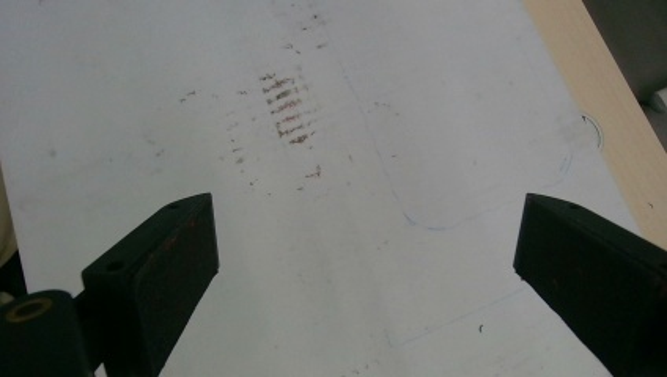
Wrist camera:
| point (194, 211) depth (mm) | 82 |
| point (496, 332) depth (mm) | 285 |
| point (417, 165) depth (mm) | 307 |
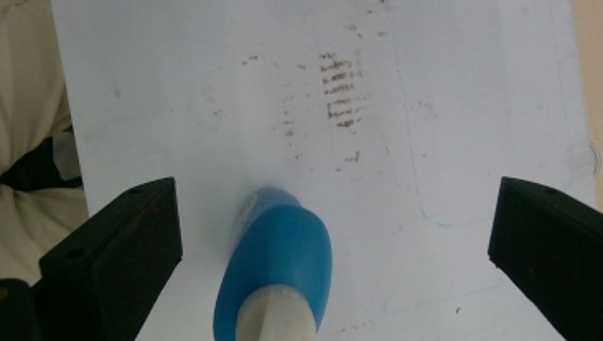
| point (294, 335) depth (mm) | 138 |
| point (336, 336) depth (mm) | 344 |
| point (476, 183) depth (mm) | 366 |
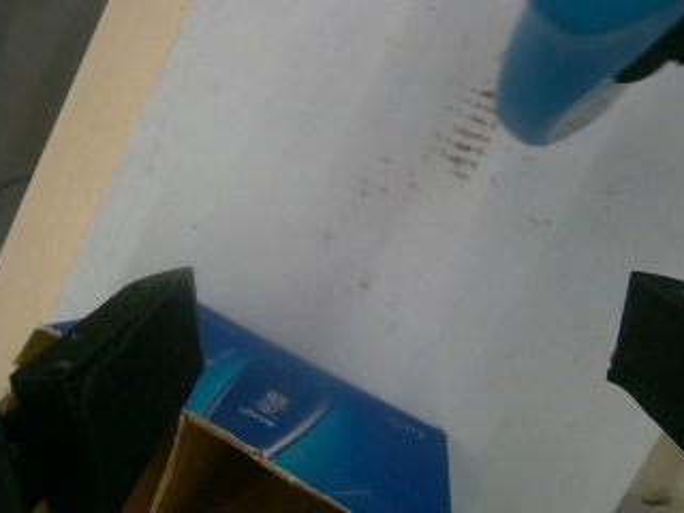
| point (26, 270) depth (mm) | 445 |
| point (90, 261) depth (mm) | 429 |
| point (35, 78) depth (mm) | 1183 |
